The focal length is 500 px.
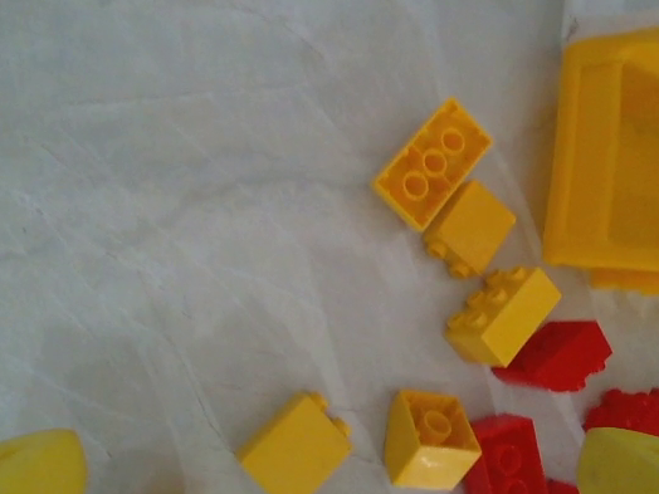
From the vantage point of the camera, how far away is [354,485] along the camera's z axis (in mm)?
220

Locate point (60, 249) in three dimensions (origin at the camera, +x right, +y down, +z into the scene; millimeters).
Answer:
(-108, 1, 197)

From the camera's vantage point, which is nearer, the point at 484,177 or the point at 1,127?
the point at 1,127

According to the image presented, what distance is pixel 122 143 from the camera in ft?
0.692

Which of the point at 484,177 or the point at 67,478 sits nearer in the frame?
the point at 67,478

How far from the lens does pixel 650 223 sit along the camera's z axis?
301mm

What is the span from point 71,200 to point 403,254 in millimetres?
151

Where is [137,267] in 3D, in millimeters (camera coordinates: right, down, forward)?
(-80, 8, 205)

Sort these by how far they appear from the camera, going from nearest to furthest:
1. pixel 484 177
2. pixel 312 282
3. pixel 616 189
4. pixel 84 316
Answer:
pixel 84 316, pixel 312 282, pixel 484 177, pixel 616 189

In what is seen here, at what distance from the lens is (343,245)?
0.237 metres

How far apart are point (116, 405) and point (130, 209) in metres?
0.081

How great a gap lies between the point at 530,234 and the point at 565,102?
0.071 metres

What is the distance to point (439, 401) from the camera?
0.230m

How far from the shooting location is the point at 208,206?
0.219m

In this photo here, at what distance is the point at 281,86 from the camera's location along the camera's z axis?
0.239 m

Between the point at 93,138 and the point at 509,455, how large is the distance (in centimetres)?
23.3

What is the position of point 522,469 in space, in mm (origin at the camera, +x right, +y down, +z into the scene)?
(90, 104, 225)

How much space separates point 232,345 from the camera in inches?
8.36

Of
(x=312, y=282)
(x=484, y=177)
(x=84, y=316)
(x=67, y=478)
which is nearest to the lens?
(x=67, y=478)

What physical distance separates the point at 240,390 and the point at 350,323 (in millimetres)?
58

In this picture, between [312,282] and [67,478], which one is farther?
[312,282]

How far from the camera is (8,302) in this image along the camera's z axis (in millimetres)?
188

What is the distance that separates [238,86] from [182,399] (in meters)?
0.142
